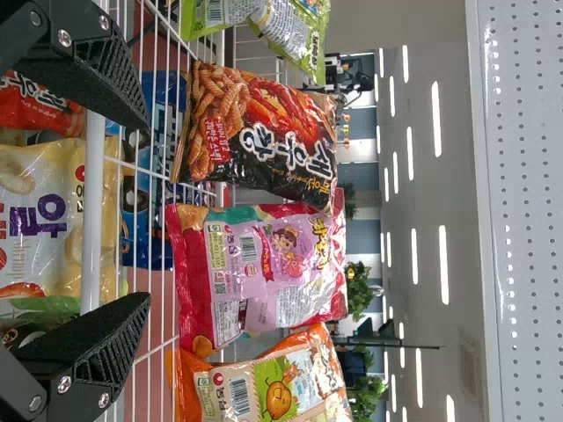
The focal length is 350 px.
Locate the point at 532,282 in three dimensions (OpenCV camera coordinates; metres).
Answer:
(0.292, 0.087, 0.405)

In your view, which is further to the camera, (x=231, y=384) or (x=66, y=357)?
(x=231, y=384)

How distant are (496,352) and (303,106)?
0.37 m

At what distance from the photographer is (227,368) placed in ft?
1.16

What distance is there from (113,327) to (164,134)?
0.38 metres

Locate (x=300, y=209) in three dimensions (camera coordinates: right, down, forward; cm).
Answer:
(1.9, 0.1, 43.4)

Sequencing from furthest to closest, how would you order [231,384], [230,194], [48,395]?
1. [230,194]
2. [231,384]
3. [48,395]

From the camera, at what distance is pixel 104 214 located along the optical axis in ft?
1.21

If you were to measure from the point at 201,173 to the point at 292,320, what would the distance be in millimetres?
201

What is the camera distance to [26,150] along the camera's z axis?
354mm

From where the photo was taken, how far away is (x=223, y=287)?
36.1cm

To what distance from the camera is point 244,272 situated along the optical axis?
368 millimetres

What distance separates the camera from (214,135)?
0.37m

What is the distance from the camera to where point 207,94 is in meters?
0.39

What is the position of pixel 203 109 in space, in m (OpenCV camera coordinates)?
(-0.090, -0.109, 0.380)

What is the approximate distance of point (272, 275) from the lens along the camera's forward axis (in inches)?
15.17

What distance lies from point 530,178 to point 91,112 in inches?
18.36

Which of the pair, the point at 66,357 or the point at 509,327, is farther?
the point at 509,327

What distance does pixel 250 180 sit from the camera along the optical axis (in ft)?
1.29

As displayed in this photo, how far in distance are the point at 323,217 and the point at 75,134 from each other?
0.31 metres

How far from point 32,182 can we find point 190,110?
17.6cm

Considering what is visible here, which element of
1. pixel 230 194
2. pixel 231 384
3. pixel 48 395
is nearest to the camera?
pixel 48 395

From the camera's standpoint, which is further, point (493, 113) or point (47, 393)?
point (493, 113)
